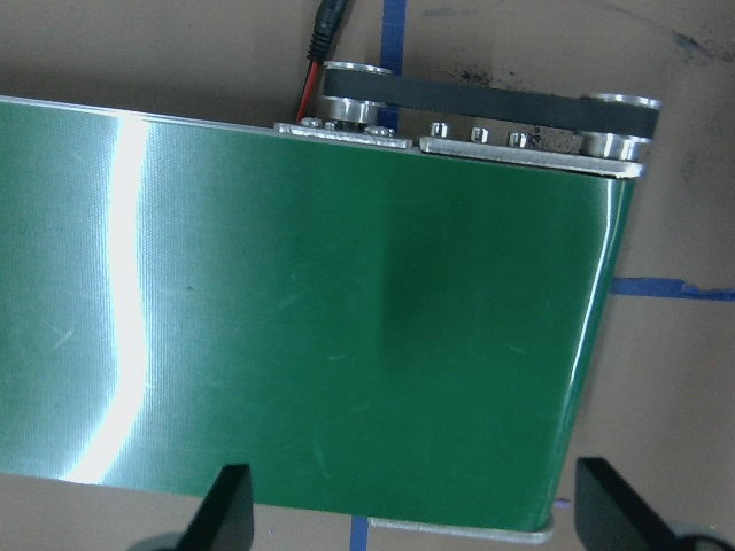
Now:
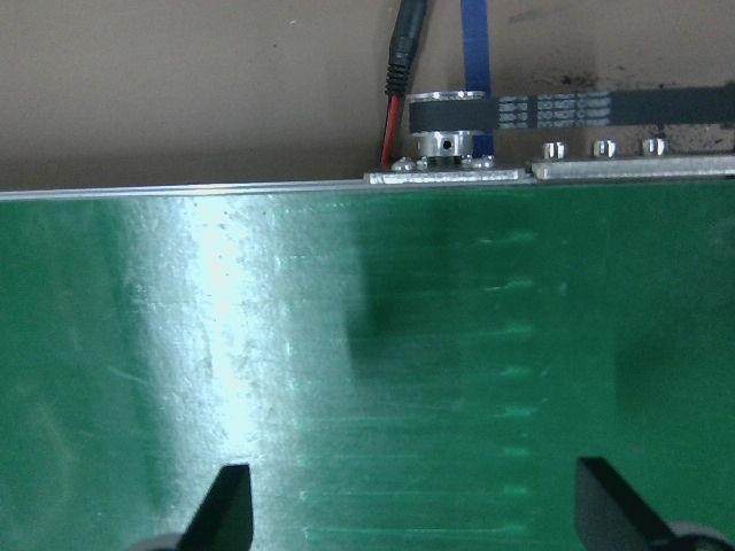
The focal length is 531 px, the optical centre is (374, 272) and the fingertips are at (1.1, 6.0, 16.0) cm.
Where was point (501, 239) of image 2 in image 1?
[386, 196]
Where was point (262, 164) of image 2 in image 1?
[182, 102]
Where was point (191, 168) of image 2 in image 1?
[113, 93]
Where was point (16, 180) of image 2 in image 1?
out of view
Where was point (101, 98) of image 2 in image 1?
[30, 12]
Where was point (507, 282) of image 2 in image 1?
[390, 236]
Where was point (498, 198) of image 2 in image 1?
[388, 161]
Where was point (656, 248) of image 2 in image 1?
[509, 222]
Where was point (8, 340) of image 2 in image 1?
out of view
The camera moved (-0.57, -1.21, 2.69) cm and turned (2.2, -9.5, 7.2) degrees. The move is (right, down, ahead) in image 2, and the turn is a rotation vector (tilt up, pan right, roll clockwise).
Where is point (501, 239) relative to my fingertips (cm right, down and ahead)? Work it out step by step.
Same point in image 1: (386, 196)
Lens distortion: small
Corrected for the turn = (386, 196) rotated by (-2.2, 9.5, -7.2) degrees = (466, 209)
Parallax in x = 466 − 501 = -35 px
Pixels from centre = 466 − 374 = 92 px
Depth = (focal length × move right − pixels from centre × move ahead) ÷ parallax = (531 × (-0.57) − 92 × 2.69) ÷ (-35) = (-302.67 − 247.48) ÷ (-35) = -550.15 ÷ (-35) = 15.7 cm
Right of the camera = (x − centre x) × depth ÷ focal length = (501 − 374) × 15.7 ÷ 531 = 3.8 cm
Down from the camera = (y − centre y) × depth ÷ focal length = (239 − 272) × 15.7 ÷ 531 = -1.0 cm
From the fingertips = (right, down, depth) − fingertips = (3.8, -1.0, 15.7) − (1.1, 6.0, 16.0) = (2.7, -7.0, -0.3) cm
Is that point where the fingertips would close? no
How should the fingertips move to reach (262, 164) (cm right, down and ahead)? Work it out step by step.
Same point in image 1: (182, 102)
Lens distortion: small, but the shift is too small to rely on once the turn is undone
Depth ≈ 23.5 cm
Right of the camera = (x − centre x) × depth ÷ focal length = (262 − 374) × 23.5 ÷ 531 = -5.0 cm
Down from the camera = (y − centre y) × depth ÷ focal length = (164 − 272) × 23.5 ÷ 531 = -4.8 cm
From the fingertips = (right, down, depth) − fingertips = (-5.0, -4.8, 23.5) − (1.1, 6.0, 16.0) = (-6.1, -10.8, 7.5) cm
Is that point where the fingertips would close? no
